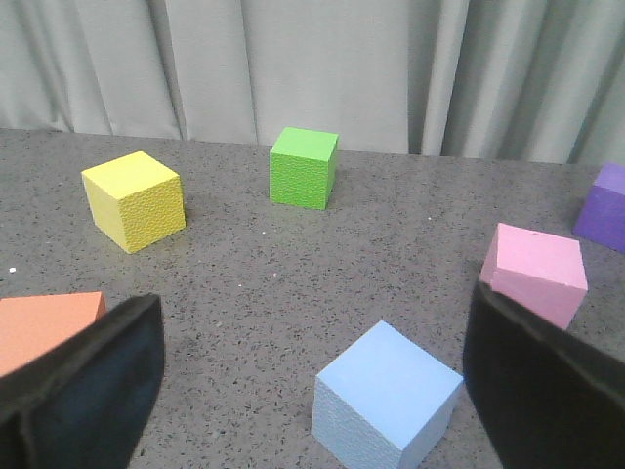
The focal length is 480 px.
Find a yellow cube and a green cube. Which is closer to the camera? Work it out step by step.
Yellow cube: at (135, 200), depth ≈ 41.0 cm
Green cube: at (304, 166), depth ≈ 47.8 cm
Compare the depths: 41.0 < 47.8
Closer to the camera: yellow cube
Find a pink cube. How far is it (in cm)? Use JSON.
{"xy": [538, 274], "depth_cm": 35.0}
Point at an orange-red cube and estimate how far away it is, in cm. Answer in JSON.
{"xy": [45, 327], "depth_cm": 28.4}
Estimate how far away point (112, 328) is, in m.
0.084
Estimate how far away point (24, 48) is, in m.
0.563
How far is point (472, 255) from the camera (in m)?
0.457
